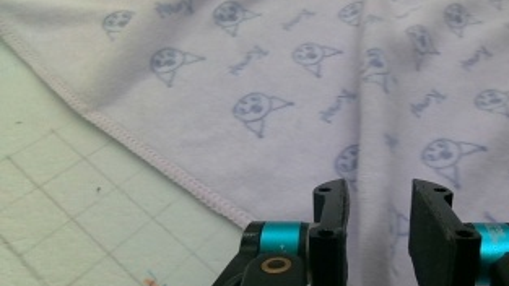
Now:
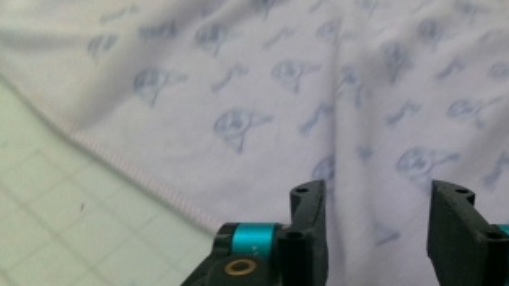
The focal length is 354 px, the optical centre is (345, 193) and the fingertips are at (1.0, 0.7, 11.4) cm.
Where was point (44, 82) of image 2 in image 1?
[58, 59]
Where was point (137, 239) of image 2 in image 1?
[154, 225]
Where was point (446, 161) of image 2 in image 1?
[473, 153]
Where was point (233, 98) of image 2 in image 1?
[252, 81]
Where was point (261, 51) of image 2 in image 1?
[281, 32]
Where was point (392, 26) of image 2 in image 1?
[418, 9]
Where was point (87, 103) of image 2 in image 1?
[102, 81]
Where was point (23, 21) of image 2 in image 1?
out of view
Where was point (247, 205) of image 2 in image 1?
[268, 193]
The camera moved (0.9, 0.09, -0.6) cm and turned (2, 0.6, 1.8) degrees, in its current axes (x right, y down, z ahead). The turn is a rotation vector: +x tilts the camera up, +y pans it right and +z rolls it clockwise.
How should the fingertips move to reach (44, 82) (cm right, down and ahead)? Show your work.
In image 1: (58, 59)
Lens distortion: small
Without the rotation = (58, 59) rotated by (-2, -0.6, -1.8) degrees = (51, 81)
Disparity in x = 51 − 44 = 7 px, too small to triangulate
Estimated depth ≈ 19.2 cm
Right of the camera ≈ -16.5 cm
Down from the camera ≈ -6.1 cm
Offset = (right, down, depth) − fingertips = (-16.5, -6.1, 19.2) − (1.0, 0.7, 11.4) = (-17.5, -6.8, 7.8) cm
If I closed now, would that point be between the fingertips? no
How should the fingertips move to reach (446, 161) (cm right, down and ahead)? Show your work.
In image 1: (473, 153)
Lens distortion: small
Without the rotation = (473, 153) rotated by (-2, -0.6, -1.8) degrees = (467, 162)
Disparity in x = 467 − 446 = 21 px
Pixels from centre = 467 − 345 = 122 px
Depth = (focal length × move right − pixels from centre × move ahead) / disparity = (354 × 0.9 − 122 × (-0.6)) / 21 = (318.6 − (-73.2)) / 21 = 391.8 / 21 = 18.7 cm
Right of the camera = (x − centre x) × depth / focal length = (446 − 345) × 18.7 / 354 = 5.3 cm
Down from the camera = (y − centre y) × depth / focal length = (161 − 193) × 18.7 / 354 = -1.7 cm
Offset = (right, down, depth) − fingertips = (5.3, -1.7, 18.7) − (1.0, 0.7, 11.4) = (4.3, -2.4, 7.3) cm
If I closed now, would that point be between the fingertips? no
